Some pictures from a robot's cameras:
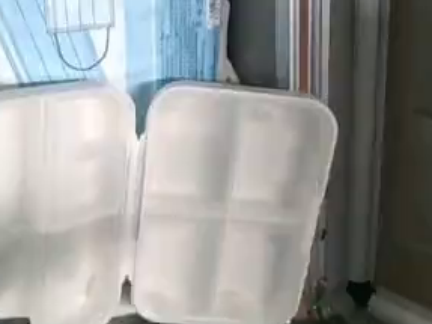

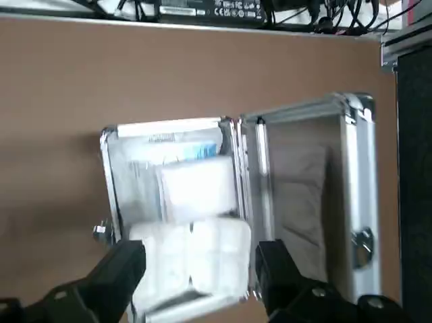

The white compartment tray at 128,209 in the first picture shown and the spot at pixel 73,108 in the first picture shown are 1.9 inches apart.
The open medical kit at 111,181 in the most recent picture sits 11.5 inches from the camera.
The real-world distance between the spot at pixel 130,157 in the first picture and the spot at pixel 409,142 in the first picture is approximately 4.6 inches.
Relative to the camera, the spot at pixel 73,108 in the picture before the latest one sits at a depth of 8.3 inches.
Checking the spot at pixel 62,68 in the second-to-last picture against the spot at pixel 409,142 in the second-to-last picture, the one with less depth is the spot at pixel 62,68 in the second-to-last picture.
